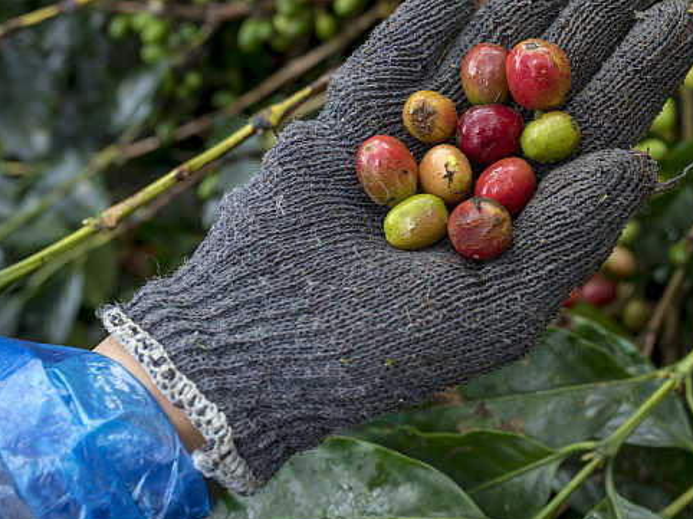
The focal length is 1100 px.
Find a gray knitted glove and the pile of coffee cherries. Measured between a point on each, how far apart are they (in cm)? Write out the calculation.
Gray knitted glove: pixel (325, 247), depth ≈ 31.9 cm
Pile of coffee cherries: pixel (473, 151), depth ≈ 34.0 cm
Gap across the image ≈ 5.1 cm
Depth gap = 34.0 - 31.9 = 2.1 cm
Total distance = sqrt(gap across the image^2 + depth gap^2) = sqrt(5.1^2 + 2.1^2) = 5.5 cm
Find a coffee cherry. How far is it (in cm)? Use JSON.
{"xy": [538, 74], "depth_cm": 31.8}
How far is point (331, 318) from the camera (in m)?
0.307
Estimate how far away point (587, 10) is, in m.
0.334
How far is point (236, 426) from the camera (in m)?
0.299
